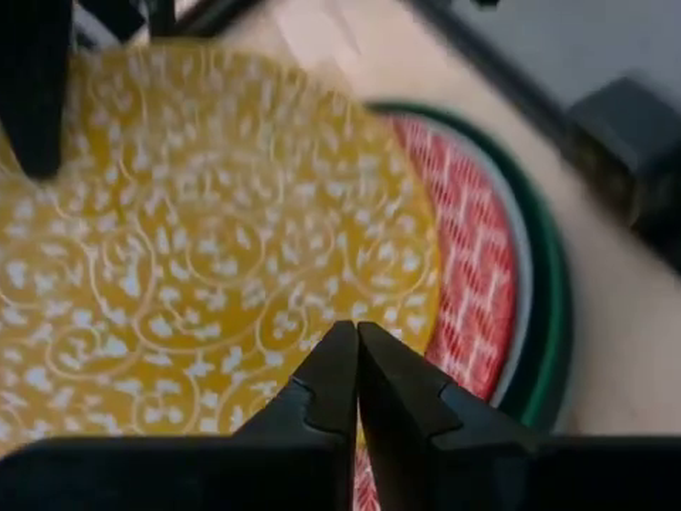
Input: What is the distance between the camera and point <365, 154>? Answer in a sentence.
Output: In camera coordinates, point <365, 154> has a depth of 19.4 centimetres.
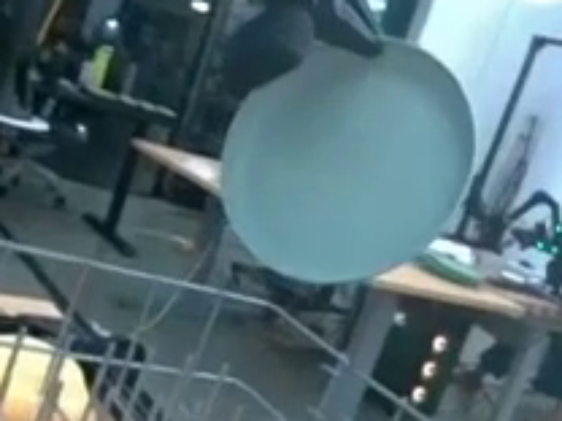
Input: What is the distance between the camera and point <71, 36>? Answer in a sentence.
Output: In camera coordinates, point <71, 36> has a depth of 461.4 centimetres.
